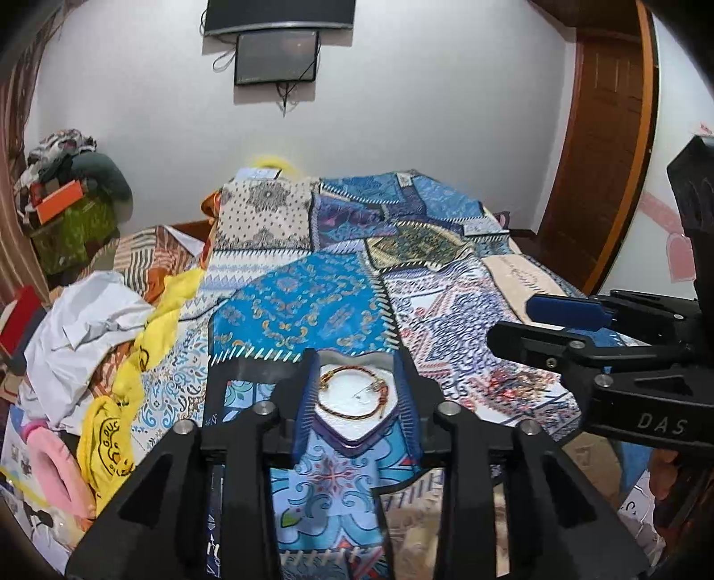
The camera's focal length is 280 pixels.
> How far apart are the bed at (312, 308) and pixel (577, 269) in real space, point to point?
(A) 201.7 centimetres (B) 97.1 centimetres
A
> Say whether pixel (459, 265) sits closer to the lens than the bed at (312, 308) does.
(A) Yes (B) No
B
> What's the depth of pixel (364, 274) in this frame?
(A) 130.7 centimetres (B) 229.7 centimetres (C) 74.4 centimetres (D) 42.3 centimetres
D
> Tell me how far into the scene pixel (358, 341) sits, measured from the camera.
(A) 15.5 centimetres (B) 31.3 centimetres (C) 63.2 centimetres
B
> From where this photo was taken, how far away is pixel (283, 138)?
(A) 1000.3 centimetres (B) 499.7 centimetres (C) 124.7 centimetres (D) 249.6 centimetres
C
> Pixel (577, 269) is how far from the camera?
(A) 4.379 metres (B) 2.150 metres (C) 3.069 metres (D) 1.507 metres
D
